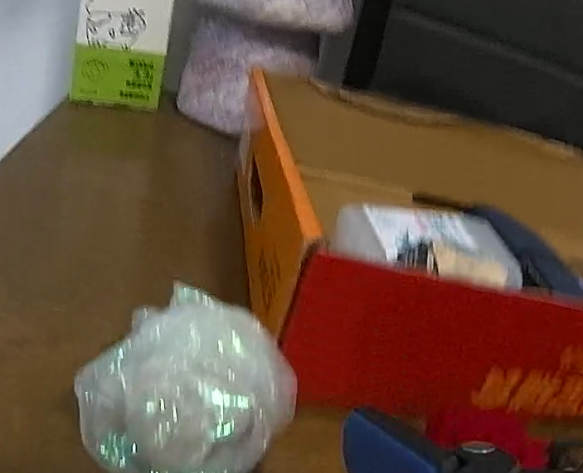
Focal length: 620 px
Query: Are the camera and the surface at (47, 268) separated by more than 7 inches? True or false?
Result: true
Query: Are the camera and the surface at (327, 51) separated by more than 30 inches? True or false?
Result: false
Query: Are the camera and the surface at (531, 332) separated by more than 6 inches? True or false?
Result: true
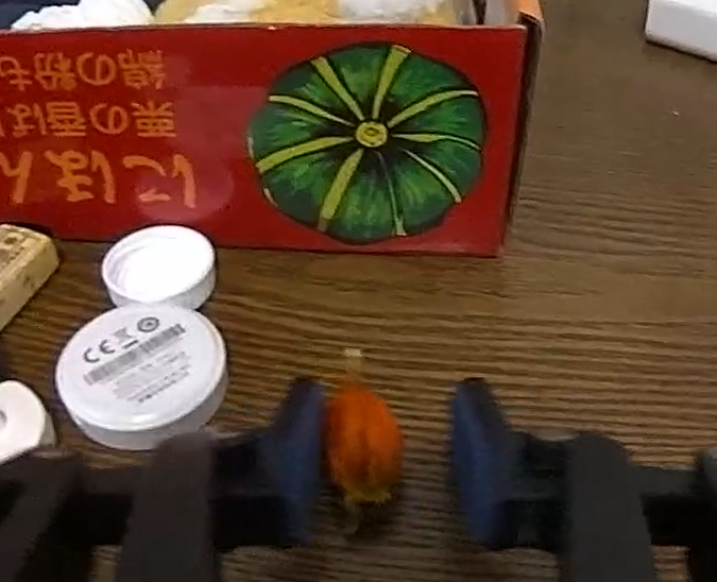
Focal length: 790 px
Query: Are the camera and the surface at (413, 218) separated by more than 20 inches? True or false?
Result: false
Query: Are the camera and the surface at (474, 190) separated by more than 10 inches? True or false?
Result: false
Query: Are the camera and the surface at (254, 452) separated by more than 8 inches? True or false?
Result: false
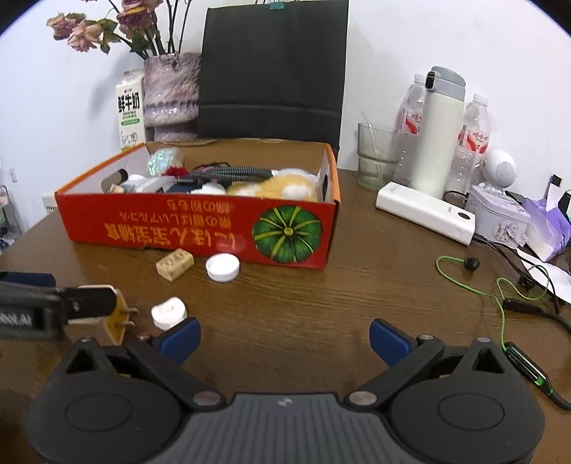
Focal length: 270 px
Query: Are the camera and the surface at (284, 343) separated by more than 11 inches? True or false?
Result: false
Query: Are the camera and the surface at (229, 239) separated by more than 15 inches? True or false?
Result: false
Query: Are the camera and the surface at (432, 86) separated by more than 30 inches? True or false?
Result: false
